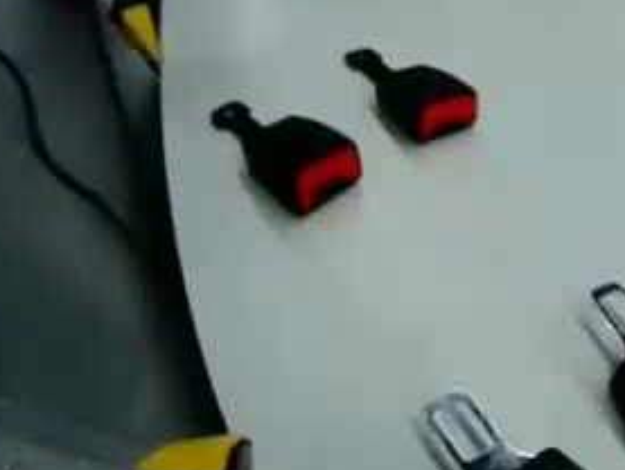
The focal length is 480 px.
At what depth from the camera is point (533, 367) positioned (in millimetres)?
192

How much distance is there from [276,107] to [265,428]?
0.253m

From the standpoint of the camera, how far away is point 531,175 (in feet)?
0.912

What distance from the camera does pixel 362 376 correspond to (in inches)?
8.16

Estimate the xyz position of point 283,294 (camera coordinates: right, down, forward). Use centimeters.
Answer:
(-1.6, 3.0, 24.6)

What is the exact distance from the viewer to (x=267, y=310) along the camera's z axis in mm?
241

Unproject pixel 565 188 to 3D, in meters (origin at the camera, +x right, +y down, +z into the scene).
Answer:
(0.155, -0.030, 0.266)

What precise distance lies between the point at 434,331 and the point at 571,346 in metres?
0.066

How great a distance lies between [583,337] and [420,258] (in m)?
0.093

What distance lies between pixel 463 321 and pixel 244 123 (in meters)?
0.228

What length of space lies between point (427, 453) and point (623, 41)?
0.488 meters

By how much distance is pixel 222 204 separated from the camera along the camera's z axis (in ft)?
0.993

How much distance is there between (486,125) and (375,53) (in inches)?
5.48

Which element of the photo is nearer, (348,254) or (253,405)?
(253,405)

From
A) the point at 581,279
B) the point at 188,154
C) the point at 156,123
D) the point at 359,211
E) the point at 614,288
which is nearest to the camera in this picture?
the point at 614,288

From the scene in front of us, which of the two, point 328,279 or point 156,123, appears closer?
point 328,279

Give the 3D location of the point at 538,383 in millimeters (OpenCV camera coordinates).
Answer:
(96, 67, 187)

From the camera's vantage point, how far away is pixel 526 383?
18.8cm

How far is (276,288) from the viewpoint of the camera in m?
0.250

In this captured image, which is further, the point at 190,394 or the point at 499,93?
the point at 499,93

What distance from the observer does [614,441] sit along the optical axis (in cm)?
15.9

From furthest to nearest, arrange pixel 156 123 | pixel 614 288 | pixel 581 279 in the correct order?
pixel 156 123, pixel 581 279, pixel 614 288

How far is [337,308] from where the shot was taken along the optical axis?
0.235 metres
